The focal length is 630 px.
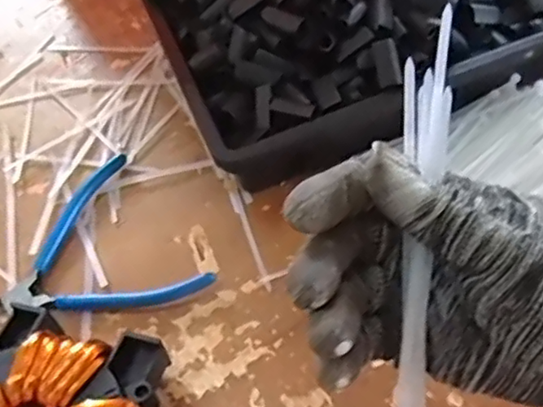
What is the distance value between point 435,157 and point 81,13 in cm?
47.6

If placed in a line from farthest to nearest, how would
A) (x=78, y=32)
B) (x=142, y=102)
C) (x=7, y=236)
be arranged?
(x=78, y=32)
(x=142, y=102)
(x=7, y=236)

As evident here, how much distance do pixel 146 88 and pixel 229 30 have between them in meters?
0.112

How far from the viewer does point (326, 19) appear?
0.444 metres

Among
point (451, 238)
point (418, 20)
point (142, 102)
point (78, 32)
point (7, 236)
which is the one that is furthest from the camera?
point (78, 32)

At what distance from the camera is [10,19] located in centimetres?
62.3

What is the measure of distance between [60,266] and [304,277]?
29.7 centimetres

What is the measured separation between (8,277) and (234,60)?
21.9 centimetres

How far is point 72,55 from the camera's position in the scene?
1.903ft

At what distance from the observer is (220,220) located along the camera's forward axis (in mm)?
467

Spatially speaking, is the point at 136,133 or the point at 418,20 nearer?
the point at 418,20

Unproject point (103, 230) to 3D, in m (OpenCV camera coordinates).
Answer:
(-0.119, 0.020, 0.475)

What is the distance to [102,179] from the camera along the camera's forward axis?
0.499 metres

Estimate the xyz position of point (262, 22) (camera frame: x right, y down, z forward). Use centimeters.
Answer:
(-0.5, -13.0, 45.8)

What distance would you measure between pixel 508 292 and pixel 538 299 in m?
0.010

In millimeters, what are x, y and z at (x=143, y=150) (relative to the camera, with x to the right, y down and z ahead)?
(-98, -41, 511)

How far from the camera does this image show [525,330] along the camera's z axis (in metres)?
0.199

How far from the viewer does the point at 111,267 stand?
0.456 meters

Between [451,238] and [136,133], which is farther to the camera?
[136,133]

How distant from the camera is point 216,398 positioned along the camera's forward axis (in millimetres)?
400

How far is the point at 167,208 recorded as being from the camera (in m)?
0.480

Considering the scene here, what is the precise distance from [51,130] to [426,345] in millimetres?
393

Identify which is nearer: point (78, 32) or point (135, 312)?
point (135, 312)
